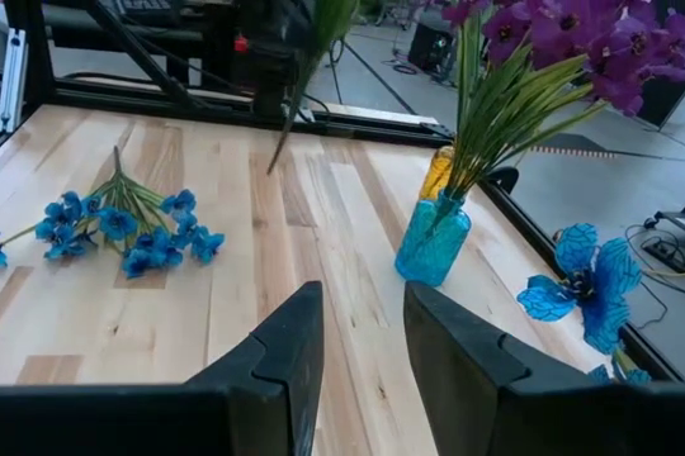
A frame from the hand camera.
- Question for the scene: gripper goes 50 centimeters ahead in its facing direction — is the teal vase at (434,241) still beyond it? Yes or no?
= No.
